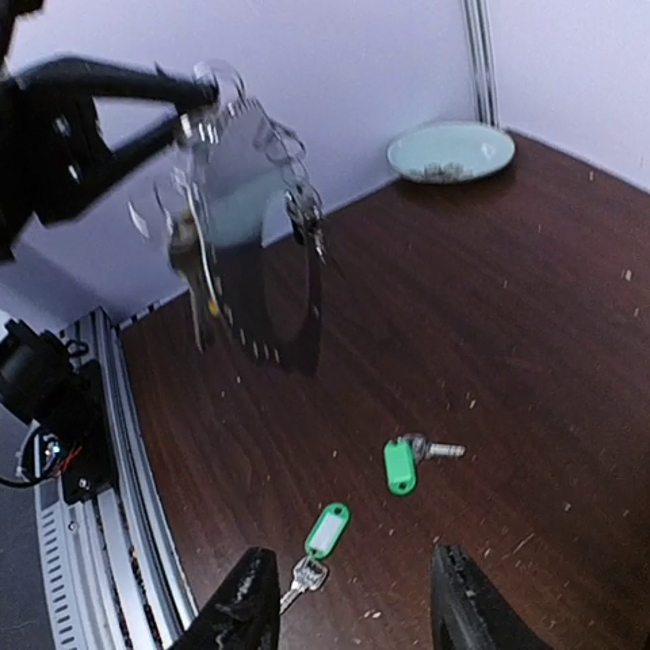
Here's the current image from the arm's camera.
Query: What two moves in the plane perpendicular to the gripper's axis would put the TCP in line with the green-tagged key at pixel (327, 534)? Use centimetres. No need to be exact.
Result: left by 2 centimetres; down by 20 centimetres
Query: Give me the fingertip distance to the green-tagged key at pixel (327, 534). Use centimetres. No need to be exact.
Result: 26 centimetres
